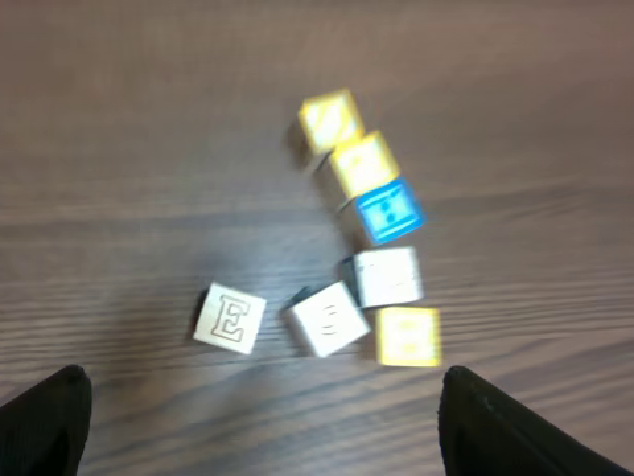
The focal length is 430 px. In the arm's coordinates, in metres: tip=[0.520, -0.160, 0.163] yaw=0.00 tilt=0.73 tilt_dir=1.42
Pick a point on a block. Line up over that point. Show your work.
Block: pixel (233, 308)
Where the gripper would land: (221, 368)
Offset right in the image ≈ 0.003 m
Offset up in the image ≈ 0.031 m
Image right, in the arm's axes = (cos(yaw), sin(yaw)) = (cos(0.00), sin(0.00)) = (1.000, 0.000)
Image up, in the arm's axes = (-sin(yaw), cos(yaw)) = (0.000, 1.000)
Move = offset right × image right + offset up × image up = 0.003 × (1.000, 0.000) + 0.031 × (0.000, 1.000) = (0.003, 0.031) m
Target = tip + move = (0.520, -0.160) + (0.003, 0.031) = (0.523, -0.129) m
Length of the move = √(0.003² + 0.031²) = 0.031 m
Lined up before the move (within 0.02 m)? 0.031 ≥ 0.02, so no
